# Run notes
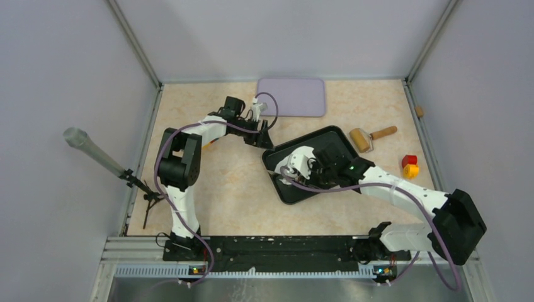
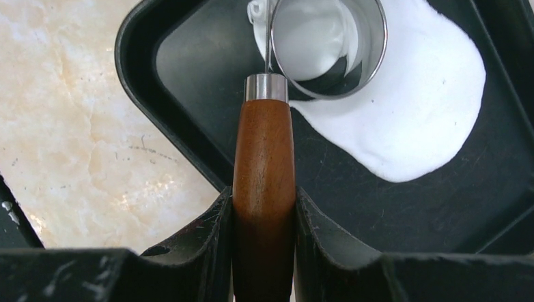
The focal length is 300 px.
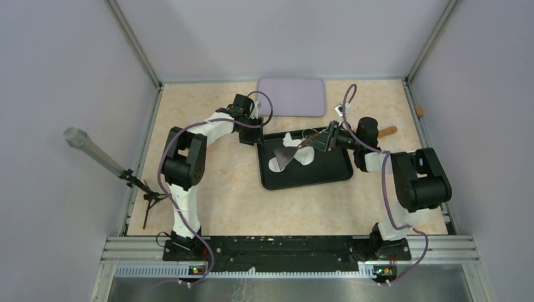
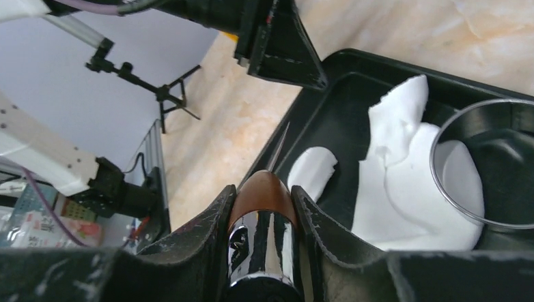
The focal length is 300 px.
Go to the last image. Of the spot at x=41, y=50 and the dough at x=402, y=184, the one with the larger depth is the spot at x=41, y=50.
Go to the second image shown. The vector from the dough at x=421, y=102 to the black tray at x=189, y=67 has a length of 17 cm.
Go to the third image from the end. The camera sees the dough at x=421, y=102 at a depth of 21 cm.
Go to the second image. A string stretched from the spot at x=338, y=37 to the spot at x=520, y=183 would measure 22 cm.
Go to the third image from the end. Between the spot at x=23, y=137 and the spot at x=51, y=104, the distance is 3 cm.
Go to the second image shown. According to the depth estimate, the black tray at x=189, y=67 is 19 cm from the camera.
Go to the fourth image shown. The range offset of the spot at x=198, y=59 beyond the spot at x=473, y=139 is 59 cm.
